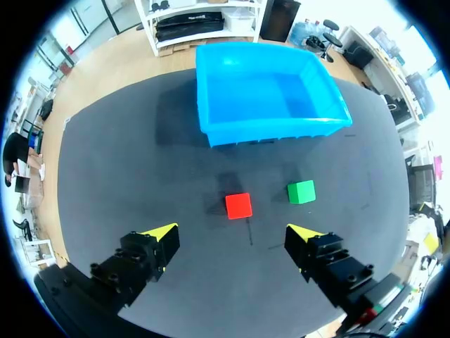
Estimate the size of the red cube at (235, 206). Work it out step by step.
Real span ≈ 3.1 cm
Endpoints: (226, 208), (251, 204)
Span in pixels = √((251 − 226)² + (208 − 204)²) = 25 px
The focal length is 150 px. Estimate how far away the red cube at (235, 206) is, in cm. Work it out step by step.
Depth = focal length × real span / span in pixels = 150 × 3.1 / 25 = 18.6 cm
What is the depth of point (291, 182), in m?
0.21
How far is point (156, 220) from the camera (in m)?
0.19
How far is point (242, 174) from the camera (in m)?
0.21
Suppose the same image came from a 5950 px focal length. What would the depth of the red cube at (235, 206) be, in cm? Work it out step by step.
Depth = focal length × real span / span in pixels = 5950 × 3.1 / 25 = 737.8 cm
